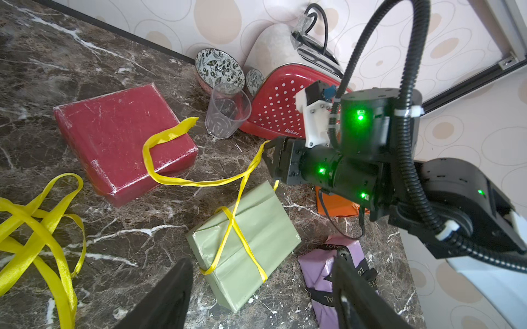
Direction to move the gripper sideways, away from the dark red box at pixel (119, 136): right.
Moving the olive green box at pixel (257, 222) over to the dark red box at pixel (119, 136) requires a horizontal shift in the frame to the left.
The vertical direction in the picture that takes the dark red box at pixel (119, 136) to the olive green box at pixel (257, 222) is down.
